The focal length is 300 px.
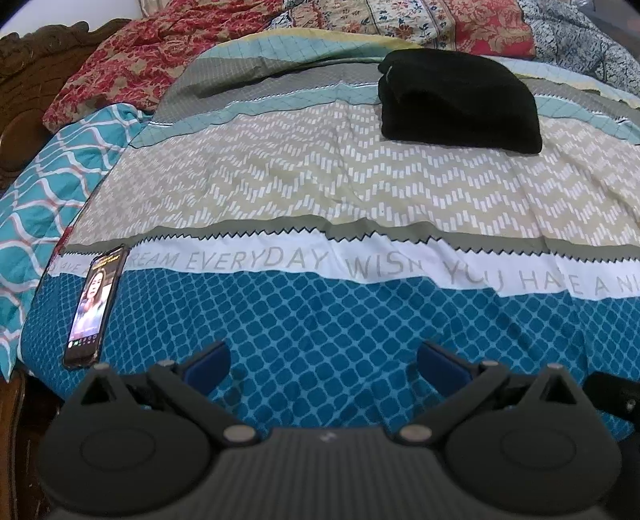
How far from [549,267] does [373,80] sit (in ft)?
1.442

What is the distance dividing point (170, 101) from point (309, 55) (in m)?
0.348

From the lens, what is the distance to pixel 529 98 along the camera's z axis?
257 mm

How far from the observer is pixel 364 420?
160 mm

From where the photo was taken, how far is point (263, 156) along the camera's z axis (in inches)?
12.98

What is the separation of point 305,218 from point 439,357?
177 mm

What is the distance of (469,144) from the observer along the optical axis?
0.300 m

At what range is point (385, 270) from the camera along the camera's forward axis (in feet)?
0.718

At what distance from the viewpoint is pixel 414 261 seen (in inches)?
8.65

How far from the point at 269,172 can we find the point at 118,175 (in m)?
0.379

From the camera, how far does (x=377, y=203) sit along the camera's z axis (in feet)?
0.871

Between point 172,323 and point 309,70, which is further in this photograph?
point 309,70

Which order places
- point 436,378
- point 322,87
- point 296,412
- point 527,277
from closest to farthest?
1. point 436,378
2. point 296,412
3. point 527,277
4. point 322,87

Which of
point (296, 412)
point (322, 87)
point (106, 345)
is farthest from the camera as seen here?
point (322, 87)

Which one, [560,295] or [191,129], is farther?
[191,129]

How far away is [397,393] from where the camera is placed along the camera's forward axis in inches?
6.55

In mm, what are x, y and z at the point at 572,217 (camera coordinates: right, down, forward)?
(244, -57, 219)

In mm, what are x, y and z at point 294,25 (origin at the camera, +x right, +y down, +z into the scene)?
(-82, -604, 526)

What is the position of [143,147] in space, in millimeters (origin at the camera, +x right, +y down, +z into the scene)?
(-390, -268, 496)

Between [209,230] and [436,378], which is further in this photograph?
[209,230]

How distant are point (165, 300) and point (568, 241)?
369 mm

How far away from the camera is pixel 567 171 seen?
0.842 ft

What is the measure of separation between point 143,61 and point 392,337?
919 mm
